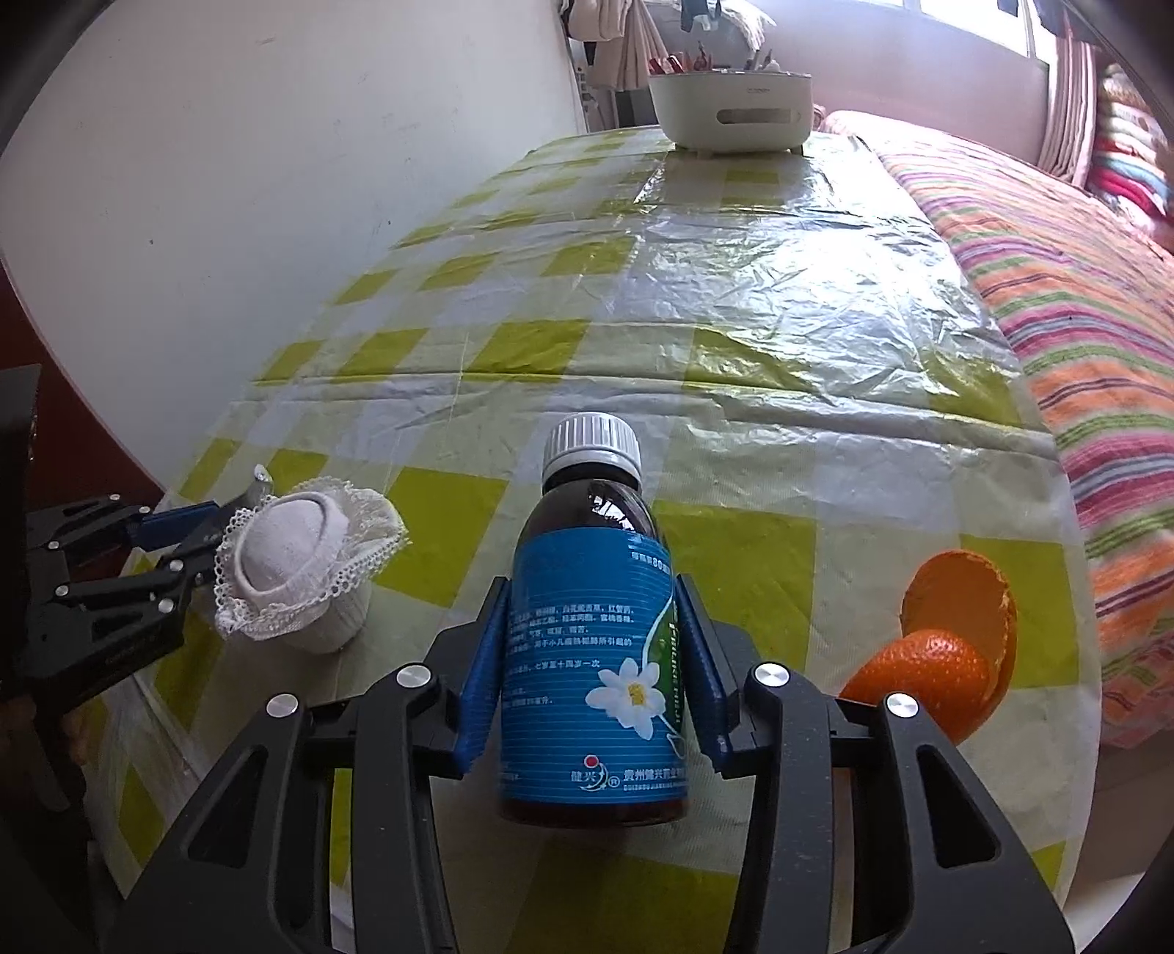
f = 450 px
Operator: the brown medicine bottle broader than 7 centimetres
Return a boolean.
Robot: false
Operator: The brown medicine bottle or the white basket: which one is nearer the camera?
Robot: the brown medicine bottle
